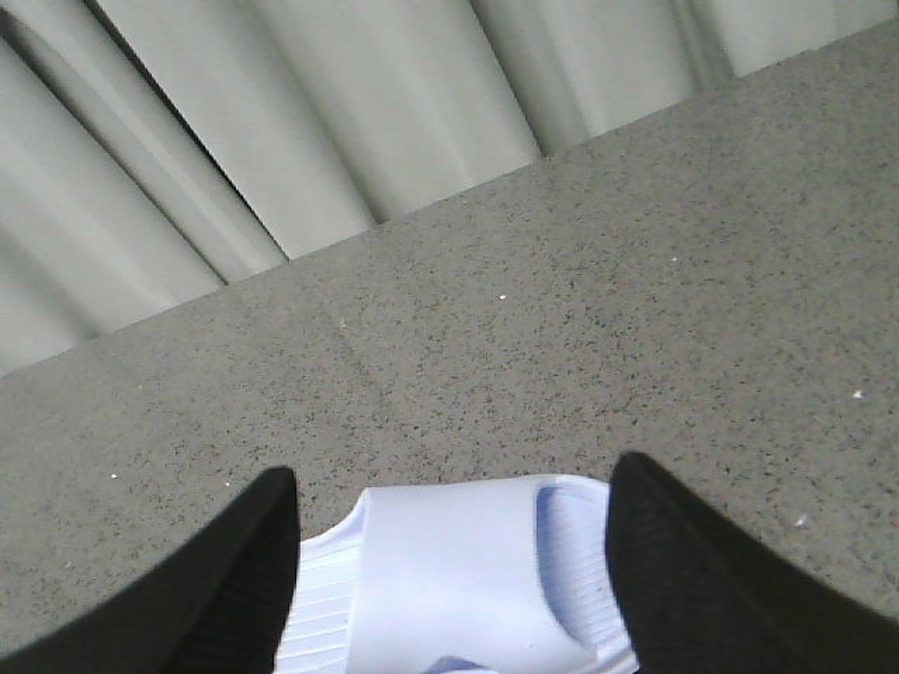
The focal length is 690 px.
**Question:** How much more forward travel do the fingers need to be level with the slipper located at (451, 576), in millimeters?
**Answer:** 123

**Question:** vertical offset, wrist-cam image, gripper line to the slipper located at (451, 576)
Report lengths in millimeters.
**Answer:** 120 down

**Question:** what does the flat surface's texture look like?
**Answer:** grey-brown with fine speckles

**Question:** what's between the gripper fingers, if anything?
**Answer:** a white slipper-like object

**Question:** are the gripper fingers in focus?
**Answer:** No, the dark fingers at the bottom edge are blurry.

